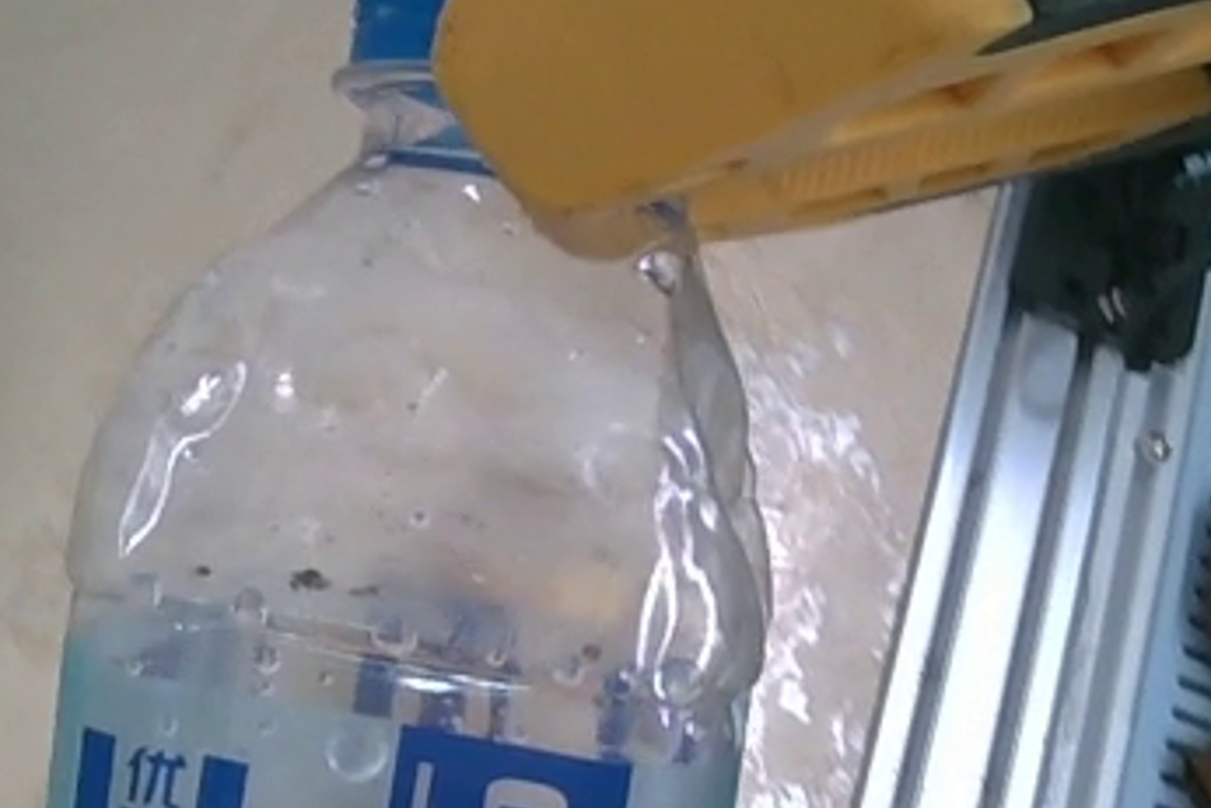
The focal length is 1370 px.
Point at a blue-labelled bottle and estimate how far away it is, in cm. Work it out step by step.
Position in the image: (414, 648)
Opposite edges: (79, 584), (758, 647)
Span in pixels = √((758 - 79)² + (647 - 584)²) = 682 px
Real span ≈ 4.8 cm
Distance = focal length · real span / span in pixels = 1370 · 4.8 / 682 = 9.6 cm
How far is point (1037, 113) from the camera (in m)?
0.117
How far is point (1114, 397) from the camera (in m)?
0.471
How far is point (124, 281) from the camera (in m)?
0.377
